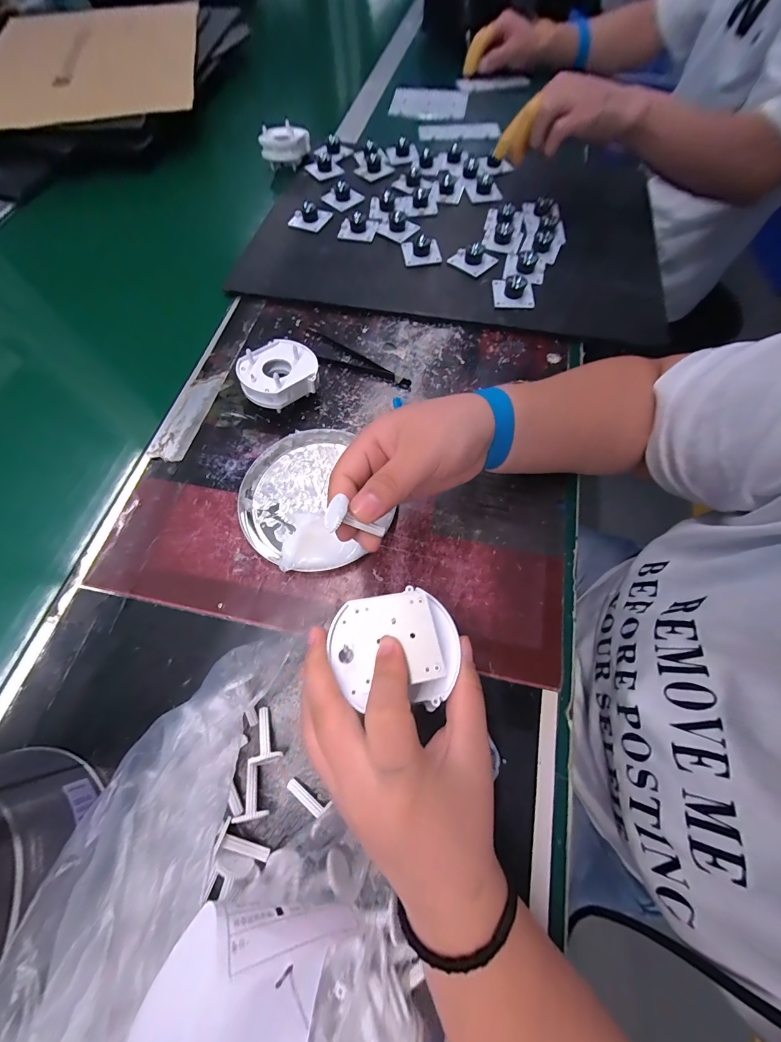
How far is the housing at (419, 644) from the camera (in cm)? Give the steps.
Edge pixels: (326, 650), (460, 650)
Real span across the line of sight: about 7.0 cm
Apparent span = 460 - 326 = 134 px
Focal length: about 360 px
Distance from the camera = focal length * real span / apparent span = 360 * 7.0 / 134 = 18.8 cm
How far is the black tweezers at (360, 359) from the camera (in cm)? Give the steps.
Edge pixels: (309, 333), (411, 384)
Real span across the line of sight: about 11.7 cm
Apparent span = sqrt((411 - 309)^2 + (384 - 333)^2) = 114 px
Distance from the camera = focal length * real span / apparent span = 360 * 11.7 / 114 = 36.9 cm
